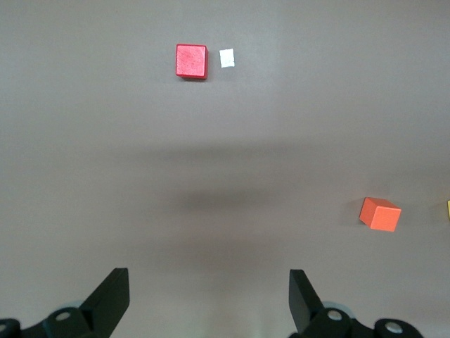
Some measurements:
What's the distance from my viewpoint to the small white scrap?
about 48.6 cm
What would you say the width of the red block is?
about 5.3 cm
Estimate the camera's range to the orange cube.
about 51.8 cm
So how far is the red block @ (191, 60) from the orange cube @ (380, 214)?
about 44.4 cm
